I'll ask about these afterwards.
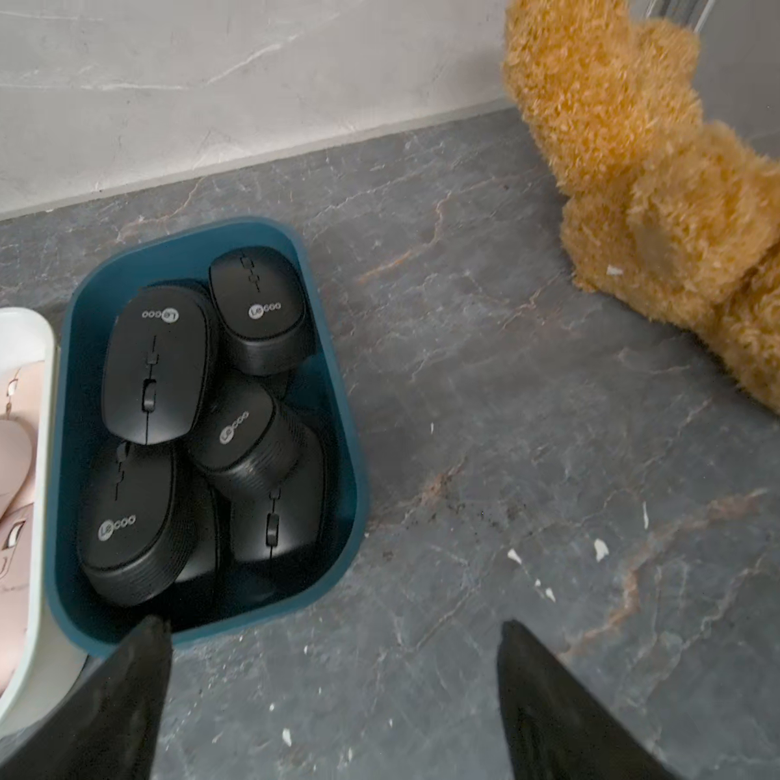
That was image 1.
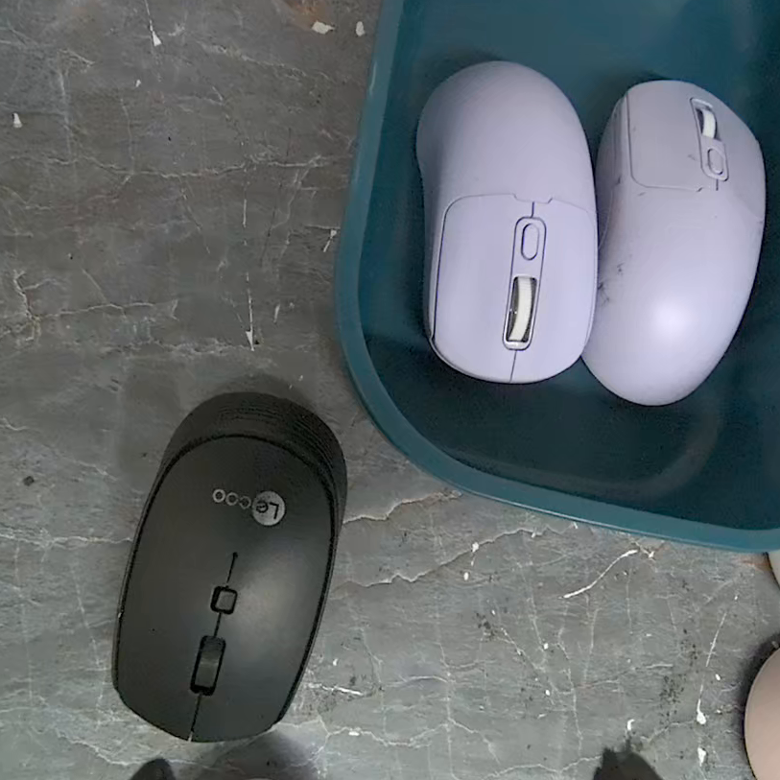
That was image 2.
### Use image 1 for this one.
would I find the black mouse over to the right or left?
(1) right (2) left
(2) left

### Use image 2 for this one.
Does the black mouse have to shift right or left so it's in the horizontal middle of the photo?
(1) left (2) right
(2) right

